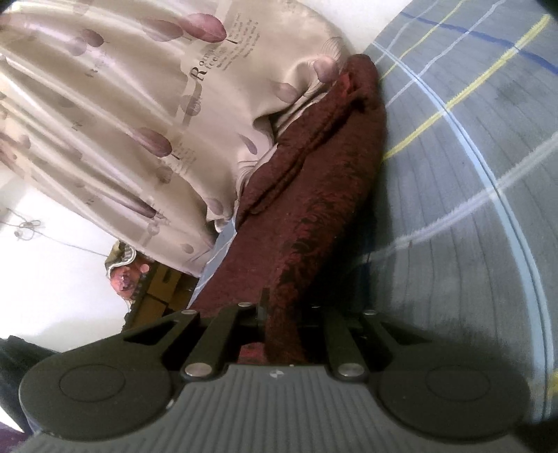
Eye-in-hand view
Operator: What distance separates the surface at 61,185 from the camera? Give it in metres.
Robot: 1.156 m
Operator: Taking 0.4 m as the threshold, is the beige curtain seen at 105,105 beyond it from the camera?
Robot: Yes
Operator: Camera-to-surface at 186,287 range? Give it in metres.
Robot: 1.405 m
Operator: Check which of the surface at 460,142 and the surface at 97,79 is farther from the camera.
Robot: The surface at 97,79
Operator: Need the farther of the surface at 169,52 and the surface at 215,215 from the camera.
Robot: The surface at 215,215
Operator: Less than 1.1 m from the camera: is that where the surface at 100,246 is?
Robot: No
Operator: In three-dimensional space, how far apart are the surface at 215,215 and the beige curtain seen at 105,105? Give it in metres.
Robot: 0.540 m
